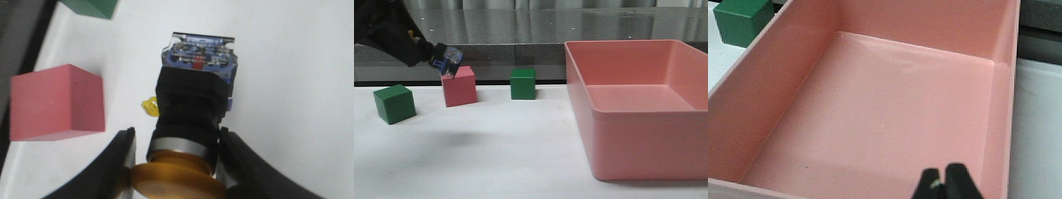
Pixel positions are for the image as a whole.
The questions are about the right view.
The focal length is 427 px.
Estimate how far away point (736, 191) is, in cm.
28.8
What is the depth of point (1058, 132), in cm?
49.2
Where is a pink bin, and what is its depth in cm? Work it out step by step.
Location: (714, 113)
Edges: (711, 92), (1009, 146)
Size in pixels = sqrt((1009 - 711)^2 + (146 - 92)^2) = 303 px
Real size: about 24.0 cm
Distance = focal length * real size / size in pixels = 427 * 24.0 / 303 = 33.8 cm
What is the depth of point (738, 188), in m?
0.285
